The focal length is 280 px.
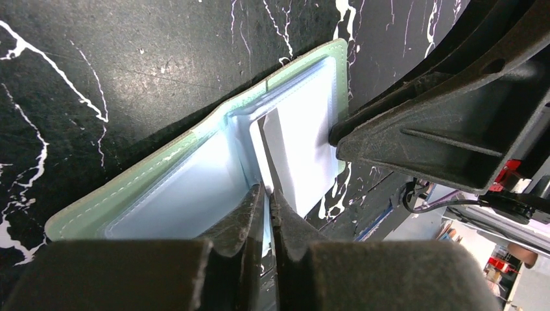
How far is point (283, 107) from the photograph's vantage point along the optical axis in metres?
0.135

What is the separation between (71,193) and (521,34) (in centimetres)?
19.2

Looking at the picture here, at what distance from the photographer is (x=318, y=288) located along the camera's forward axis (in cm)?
3.7

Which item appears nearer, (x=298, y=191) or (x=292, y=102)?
(x=292, y=102)

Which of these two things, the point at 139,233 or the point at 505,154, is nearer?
the point at 139,233

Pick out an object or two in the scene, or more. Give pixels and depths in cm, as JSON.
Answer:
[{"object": "card holder", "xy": [194, 175], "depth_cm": 12.1}, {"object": "table", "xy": [130, 65], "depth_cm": 9.3}]

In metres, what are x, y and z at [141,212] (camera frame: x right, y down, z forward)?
(-0.050, 0.021, 0.109)

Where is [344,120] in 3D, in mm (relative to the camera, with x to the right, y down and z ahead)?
(45, -23, 169)

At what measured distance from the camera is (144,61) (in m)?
0.096

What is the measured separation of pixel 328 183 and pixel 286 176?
5.2 cm

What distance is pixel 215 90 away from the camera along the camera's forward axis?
12.0 cm

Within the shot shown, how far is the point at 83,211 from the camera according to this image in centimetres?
9.5

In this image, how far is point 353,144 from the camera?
0.492 ft

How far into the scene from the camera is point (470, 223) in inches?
26.64

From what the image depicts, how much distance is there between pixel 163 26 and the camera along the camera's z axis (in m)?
0.096

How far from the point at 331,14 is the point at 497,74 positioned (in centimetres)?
8.4

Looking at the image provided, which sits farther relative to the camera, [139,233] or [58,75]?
[139,233]

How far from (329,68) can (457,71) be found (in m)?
0.072
